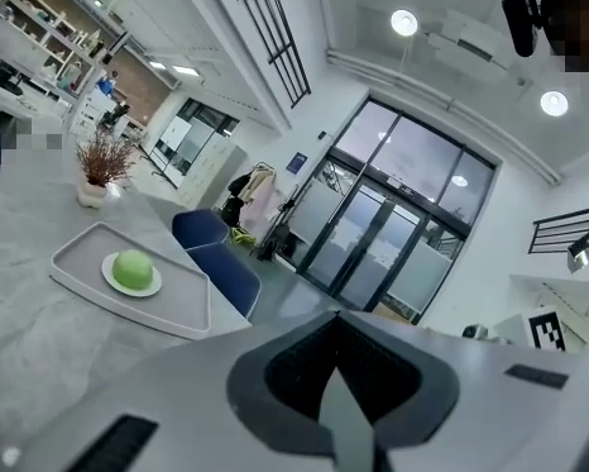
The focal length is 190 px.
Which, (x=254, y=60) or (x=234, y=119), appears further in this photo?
(x=234, y=119)

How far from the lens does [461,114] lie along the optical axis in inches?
99.83

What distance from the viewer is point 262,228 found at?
12.238ft

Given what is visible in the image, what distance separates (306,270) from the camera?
3923 millimetres

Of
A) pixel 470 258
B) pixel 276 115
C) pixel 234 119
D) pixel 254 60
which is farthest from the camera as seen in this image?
pixel 234 119

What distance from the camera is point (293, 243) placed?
402.5 centimetres

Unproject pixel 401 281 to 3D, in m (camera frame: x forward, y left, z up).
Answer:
(3.333, -2.044, -0.929)

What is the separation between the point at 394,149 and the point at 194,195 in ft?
14.738

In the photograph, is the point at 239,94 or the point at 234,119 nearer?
the point at 239,94

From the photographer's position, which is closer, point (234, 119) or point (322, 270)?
point (322, 270)

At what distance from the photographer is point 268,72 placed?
104.00 inches

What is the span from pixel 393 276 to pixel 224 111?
19.760 feet

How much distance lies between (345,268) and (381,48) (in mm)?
5226

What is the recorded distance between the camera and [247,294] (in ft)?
2.256

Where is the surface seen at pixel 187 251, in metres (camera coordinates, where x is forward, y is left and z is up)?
(0.783, 0.446, -0.066)

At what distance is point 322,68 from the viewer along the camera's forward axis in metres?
3.803

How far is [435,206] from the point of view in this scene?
123.82 inches

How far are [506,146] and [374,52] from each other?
12.450 ft

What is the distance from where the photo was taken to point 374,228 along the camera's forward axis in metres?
3.568

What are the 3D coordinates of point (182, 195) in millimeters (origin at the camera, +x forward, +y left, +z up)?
(4186, 2574, 877)

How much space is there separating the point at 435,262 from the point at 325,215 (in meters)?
2.439

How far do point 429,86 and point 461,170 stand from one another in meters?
1.946

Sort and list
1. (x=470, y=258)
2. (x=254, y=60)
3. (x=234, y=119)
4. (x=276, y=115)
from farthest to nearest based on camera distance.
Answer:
(x=234, y=119)
(x=276, y=115)
(x=470, y=258)
(x=254, y=60)
